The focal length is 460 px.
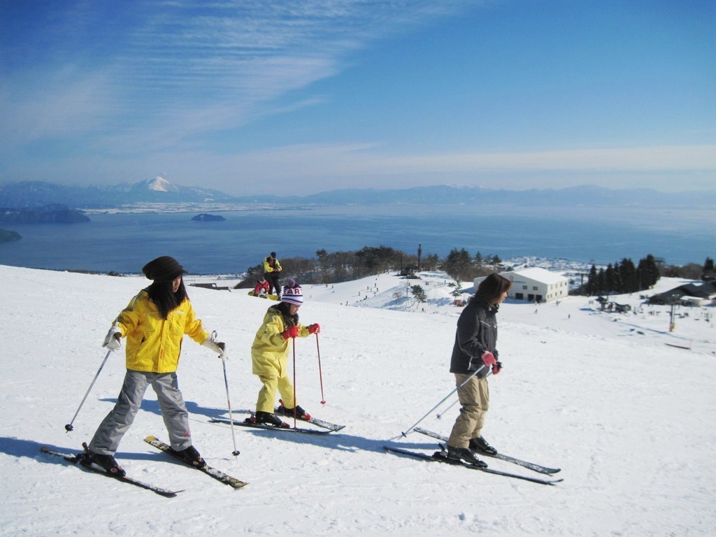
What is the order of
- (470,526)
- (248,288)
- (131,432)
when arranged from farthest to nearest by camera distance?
1. (248,288)
2. (131,432)
3. (470,526)

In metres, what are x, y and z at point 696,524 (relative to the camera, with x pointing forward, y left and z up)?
(3.38, -2.51, -1.90)

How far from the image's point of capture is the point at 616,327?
1165 inches

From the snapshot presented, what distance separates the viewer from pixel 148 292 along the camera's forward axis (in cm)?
313

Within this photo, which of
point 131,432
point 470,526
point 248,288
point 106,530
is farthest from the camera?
point 248,288

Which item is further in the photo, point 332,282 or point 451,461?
point 332,282

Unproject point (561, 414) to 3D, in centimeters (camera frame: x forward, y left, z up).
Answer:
(582, -260, -186)

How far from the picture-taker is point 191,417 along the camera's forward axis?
4.39m

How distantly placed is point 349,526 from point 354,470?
2.73 feet

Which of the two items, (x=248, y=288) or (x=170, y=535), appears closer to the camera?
(x=170, y=535)

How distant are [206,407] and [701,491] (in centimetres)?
470

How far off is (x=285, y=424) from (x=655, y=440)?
418cm

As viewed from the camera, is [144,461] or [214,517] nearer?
[214,517]

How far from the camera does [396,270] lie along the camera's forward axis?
62.0 meters

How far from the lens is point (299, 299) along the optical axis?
4.39 meters

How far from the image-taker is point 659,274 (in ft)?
206

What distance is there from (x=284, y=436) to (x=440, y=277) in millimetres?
53221

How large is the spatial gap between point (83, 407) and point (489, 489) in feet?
11.9

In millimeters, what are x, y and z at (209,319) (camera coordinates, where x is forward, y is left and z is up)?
(10031, 3272, -1116)

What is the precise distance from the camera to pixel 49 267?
50031 millimetres

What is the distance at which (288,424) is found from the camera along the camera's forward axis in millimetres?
4570

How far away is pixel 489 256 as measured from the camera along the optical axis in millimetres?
78812

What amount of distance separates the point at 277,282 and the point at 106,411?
11144 millimetres
